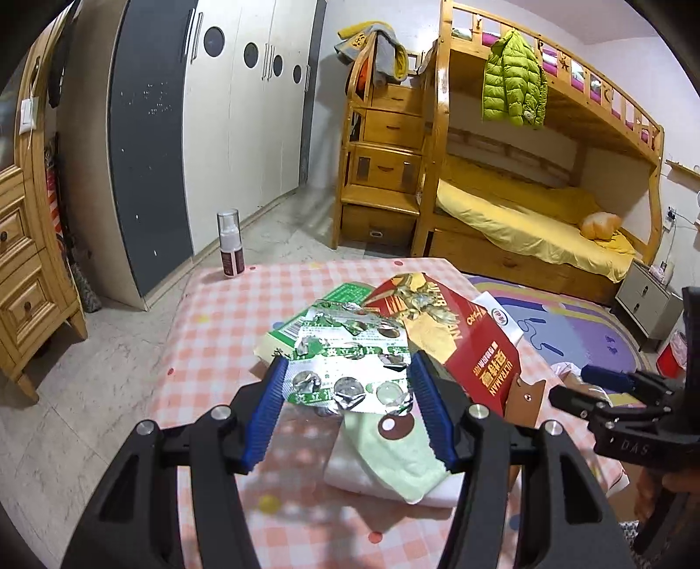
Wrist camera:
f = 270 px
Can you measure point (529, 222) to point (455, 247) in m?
distance from point (529, 222) to point (455, 247) is roughly 0.53m
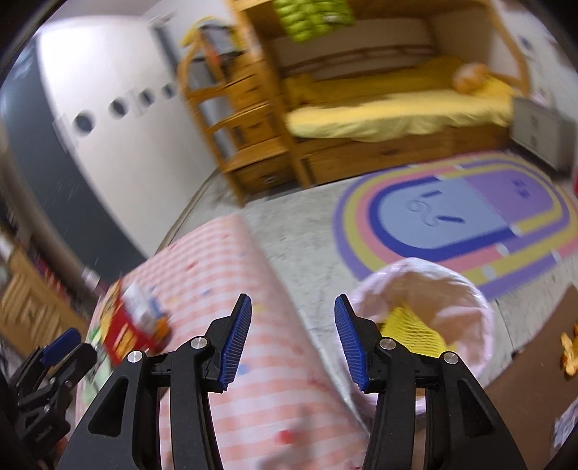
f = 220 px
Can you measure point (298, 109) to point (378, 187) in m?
distance from point (298, 109) to point (378, 187) is roughly 0.89m
